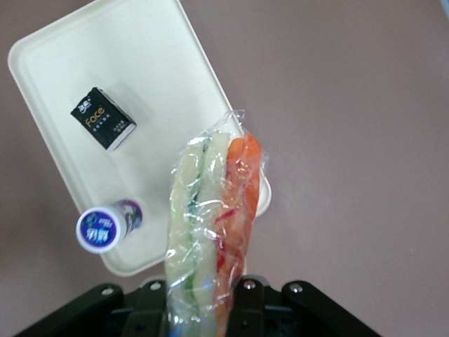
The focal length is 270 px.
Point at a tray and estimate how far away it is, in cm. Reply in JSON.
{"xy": [136, 49], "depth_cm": 39.7}
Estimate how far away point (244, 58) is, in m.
0.394
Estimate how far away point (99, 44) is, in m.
0.398
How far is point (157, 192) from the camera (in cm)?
39.9
